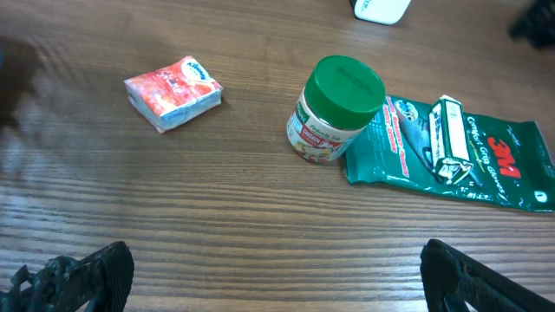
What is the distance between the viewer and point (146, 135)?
10.10 inches

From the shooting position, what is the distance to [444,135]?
12.09 inches

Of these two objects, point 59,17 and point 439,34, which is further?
point 439,34

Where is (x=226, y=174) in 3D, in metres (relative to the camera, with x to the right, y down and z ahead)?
(-0.047, 0.016, 0.257)

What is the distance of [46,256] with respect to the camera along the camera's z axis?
19.1 cm

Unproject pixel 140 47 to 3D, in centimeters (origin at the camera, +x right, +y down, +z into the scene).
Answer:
(-15.2, -12.1, 30.9)

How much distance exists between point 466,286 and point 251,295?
0.172 meters

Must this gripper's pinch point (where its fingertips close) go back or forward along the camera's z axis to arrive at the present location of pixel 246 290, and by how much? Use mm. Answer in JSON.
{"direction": "forward", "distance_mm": 117}

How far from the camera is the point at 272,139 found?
0.290 meters

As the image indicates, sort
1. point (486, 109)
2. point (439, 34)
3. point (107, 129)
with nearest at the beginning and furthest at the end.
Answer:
point (107, 129) < point (486, 109) < point (439, 34)

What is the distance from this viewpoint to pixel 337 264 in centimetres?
24.1

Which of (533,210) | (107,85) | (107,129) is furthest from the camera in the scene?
(533,210)

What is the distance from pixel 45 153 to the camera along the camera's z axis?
0.225m

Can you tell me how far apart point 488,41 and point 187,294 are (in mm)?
667

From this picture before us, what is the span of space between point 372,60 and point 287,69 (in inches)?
5.58

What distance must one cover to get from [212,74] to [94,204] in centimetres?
17.8

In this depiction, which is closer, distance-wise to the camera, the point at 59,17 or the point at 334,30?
the point at 59,17

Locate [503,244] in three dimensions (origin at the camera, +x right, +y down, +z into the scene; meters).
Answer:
(0.240, 0.094, 0.297)

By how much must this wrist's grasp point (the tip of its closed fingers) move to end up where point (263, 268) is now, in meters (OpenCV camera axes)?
(-0.011, 0.055, 0.129)

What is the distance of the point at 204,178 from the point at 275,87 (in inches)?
5.63

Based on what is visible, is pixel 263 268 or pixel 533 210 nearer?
pixel 263 268

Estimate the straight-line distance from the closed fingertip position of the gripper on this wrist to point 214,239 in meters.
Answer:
0.144

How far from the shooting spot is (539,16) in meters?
0.218

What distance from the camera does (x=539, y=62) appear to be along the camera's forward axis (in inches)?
21.60

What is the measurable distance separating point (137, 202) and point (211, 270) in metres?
0.081

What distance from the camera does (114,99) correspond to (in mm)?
267

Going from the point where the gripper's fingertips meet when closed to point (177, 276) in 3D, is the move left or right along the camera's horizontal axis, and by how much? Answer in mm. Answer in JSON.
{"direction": "left", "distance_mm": 73}
